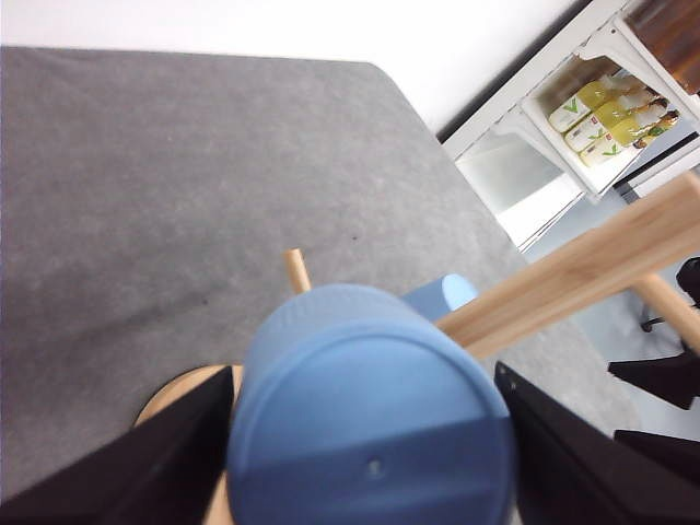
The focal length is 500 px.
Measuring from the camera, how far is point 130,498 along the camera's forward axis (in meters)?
0.07

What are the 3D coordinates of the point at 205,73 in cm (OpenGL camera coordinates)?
(-19.1, 22.6, -60.0)

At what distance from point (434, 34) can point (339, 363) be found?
39.95 inches

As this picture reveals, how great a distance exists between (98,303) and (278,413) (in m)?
0.34

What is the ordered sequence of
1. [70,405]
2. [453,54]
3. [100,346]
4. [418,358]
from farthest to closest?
[453,54] > [100,346] > [70,405] > [418,358]

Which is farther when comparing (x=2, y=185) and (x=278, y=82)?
(x=278, y=82)

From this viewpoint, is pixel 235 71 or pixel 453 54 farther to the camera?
pixel 453 54

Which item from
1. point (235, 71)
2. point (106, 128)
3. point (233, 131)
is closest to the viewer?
point (106, 128)

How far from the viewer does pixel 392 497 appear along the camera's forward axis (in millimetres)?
95

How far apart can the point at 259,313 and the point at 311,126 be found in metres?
0.32

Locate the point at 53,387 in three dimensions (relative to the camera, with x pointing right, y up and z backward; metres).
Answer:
(-0.205, -0.083, -0.329)

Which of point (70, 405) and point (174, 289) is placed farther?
point (174, 289)

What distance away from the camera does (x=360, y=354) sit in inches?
3.80

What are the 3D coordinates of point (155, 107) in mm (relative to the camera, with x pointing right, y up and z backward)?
(-217, 161, -521)

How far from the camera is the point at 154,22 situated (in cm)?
53.1

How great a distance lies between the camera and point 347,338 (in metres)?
0.10

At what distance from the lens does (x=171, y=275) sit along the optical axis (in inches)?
16.81

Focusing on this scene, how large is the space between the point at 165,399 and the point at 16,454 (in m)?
0.09

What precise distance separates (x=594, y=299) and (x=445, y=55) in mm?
1033

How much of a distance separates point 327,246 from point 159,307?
0.22 meters

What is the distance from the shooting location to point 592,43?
148.6 cm

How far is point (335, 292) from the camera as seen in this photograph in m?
0.13

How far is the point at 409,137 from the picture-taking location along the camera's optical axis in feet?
2.81
